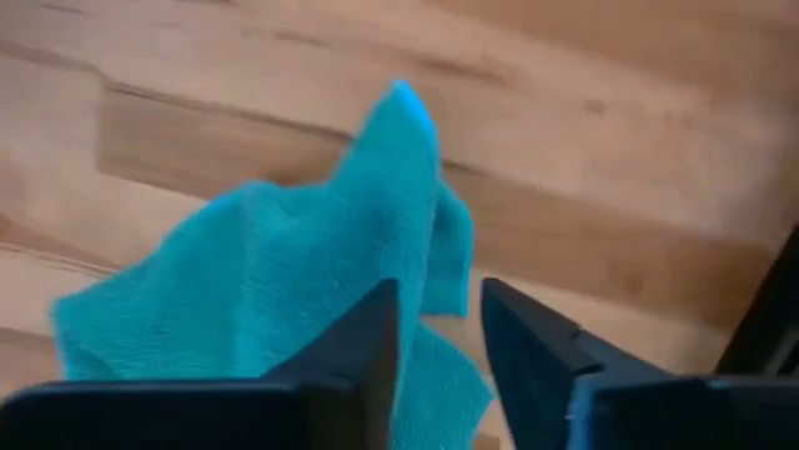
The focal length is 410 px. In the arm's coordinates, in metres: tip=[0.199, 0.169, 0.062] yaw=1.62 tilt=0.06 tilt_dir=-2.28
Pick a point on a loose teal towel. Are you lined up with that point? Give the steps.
Loose teal towel: at (287, 275)
Spot straight below the gripper: (437, 221)
Gap right in the image: about -0.060 m
Gap up in the image: about -0.018 m
Image right, in the arm's axes = (cos(yaw), sin(yaw)) = (cos(1.62), sin(1.62)) = (-0.049, 0.999)
Image up, in the arm's axes = (-sin(yaw), cos(yaw)) = (-0.999, -0.049)
Move = gap right * image right + gap up * image up = -0.060 * (-0.049, 0.999) + (-0.018) * (-0.999, -0.049) = (0.021, -0.059) m
Goal = tip + move = (0.199, 0.169) + (0.021, -0.059) = (0.220, 0.110) m
Length of the move = sqrt(0.021^2 + (-0.059)^2) = 0.063 m
Lined up (within 0.02 m)? 0.063 >= 0.02, so no
